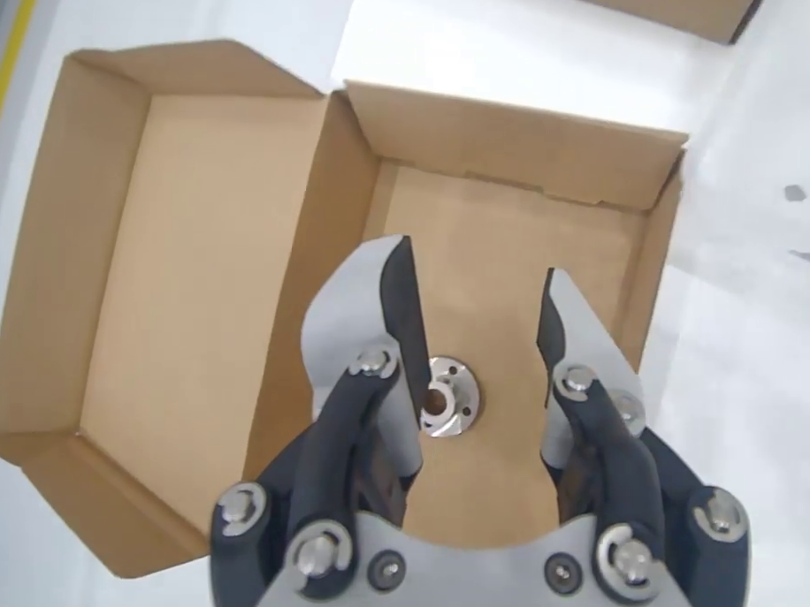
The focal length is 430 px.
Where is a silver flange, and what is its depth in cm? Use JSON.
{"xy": [450, 406], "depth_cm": 29.2}
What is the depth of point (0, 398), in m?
0.290
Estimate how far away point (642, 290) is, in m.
0.249
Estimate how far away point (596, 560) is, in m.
0.060
